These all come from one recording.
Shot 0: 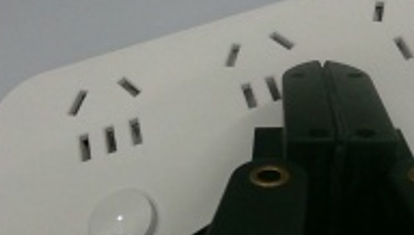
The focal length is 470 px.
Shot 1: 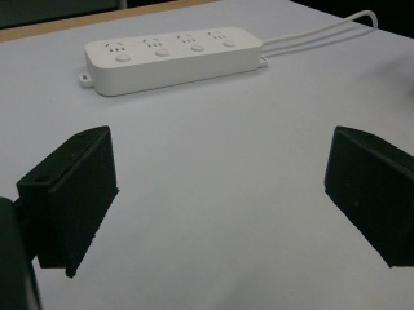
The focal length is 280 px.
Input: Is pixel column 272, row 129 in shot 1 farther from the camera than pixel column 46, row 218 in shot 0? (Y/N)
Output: Y
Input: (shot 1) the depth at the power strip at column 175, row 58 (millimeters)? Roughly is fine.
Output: about 292 mm
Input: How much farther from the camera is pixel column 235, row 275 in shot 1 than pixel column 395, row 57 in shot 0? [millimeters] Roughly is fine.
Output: 49 mm
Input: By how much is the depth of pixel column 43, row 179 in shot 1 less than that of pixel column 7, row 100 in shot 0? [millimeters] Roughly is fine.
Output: 64 mm
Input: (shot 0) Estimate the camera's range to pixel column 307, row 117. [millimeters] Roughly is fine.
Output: about 87 mm
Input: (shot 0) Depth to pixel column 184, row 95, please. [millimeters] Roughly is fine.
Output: about 122 mm
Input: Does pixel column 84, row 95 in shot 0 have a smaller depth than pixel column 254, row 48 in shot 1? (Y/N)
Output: Y
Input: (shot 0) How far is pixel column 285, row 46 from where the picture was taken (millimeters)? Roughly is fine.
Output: about 126 mm
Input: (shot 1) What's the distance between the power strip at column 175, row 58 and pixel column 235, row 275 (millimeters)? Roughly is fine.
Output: about 220 mm
